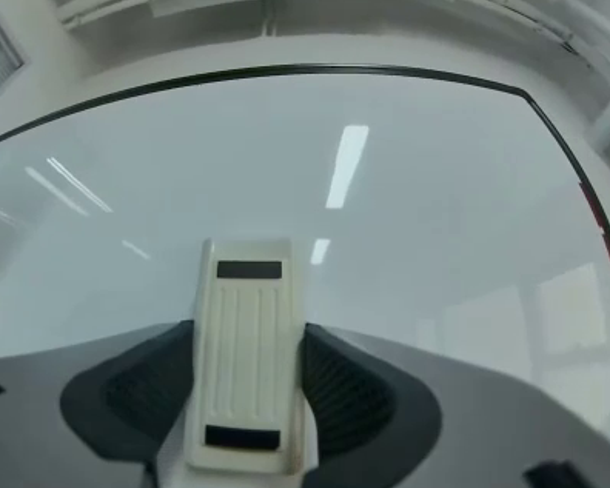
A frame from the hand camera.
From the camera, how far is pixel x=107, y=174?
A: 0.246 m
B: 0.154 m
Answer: B
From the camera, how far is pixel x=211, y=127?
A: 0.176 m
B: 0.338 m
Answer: A
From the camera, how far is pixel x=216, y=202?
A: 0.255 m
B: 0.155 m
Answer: B
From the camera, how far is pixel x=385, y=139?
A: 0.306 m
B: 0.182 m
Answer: B
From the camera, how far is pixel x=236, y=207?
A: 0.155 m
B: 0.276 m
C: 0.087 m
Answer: A
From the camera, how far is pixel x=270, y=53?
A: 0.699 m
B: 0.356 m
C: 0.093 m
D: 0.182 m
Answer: A
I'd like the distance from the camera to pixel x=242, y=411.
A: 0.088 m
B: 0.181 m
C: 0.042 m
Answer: A
